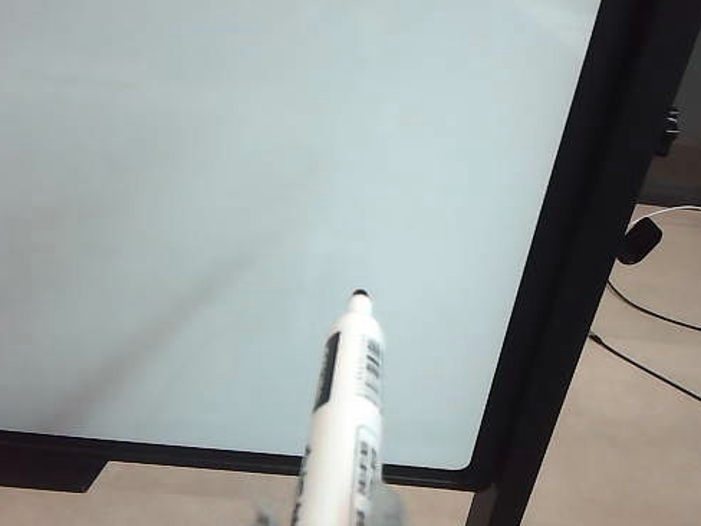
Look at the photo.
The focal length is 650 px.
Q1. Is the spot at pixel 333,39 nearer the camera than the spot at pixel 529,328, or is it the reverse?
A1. Pretty sure it's the spot at pixel 333,39.

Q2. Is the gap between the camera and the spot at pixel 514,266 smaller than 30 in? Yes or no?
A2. Yes.

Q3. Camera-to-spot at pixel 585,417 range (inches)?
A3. The camera is 56.1 in from the spot at pixel 585,417.

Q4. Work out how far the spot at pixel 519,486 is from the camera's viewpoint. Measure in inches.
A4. 14.5 in or so.

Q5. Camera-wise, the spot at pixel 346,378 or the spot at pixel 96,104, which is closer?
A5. The spot at pixel 346,378 is closer to the camera.

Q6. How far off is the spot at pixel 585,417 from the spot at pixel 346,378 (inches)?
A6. Straight line: 56.4 in.

